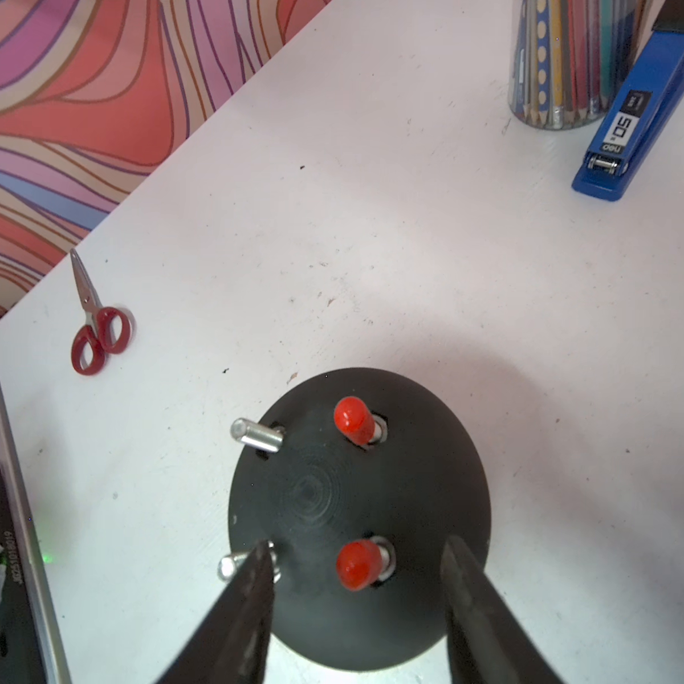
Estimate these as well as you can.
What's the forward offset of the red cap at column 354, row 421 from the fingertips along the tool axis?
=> 3.9 centimeters
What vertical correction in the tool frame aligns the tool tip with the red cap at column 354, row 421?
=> 0.9 centimeters up
